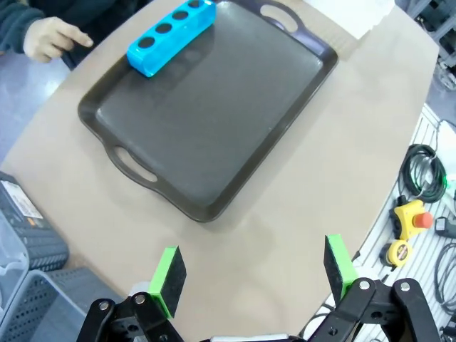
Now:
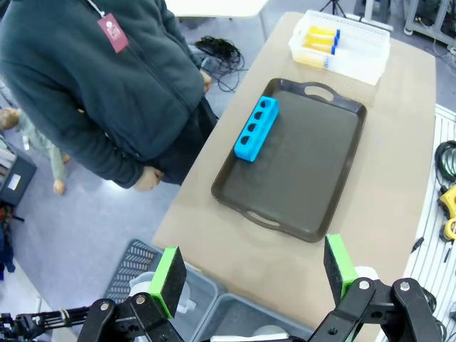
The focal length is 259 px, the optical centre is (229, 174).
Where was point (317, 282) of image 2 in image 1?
[192, 281]
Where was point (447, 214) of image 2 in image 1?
[397, 233]
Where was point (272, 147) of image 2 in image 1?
[185, 65]
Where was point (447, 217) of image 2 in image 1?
[396, 236]
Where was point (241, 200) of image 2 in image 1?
[116, 129]
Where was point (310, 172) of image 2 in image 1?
[227, 114]
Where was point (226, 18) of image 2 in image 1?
out of view
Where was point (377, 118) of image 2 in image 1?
[350, 77]
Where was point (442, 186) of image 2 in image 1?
[401, 195]
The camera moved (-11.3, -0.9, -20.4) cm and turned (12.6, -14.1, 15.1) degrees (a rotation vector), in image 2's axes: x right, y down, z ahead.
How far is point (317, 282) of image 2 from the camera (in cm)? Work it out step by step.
Match in image 1: (192, 281)
Lens distortion: too large to triangulate
Depth by eye ~ 51.6 cm
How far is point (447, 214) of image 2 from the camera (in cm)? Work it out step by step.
Match in image 1: (397, 233)
Lens distortion: too large to triangulate
Depth by eye ~ 58.3 cm
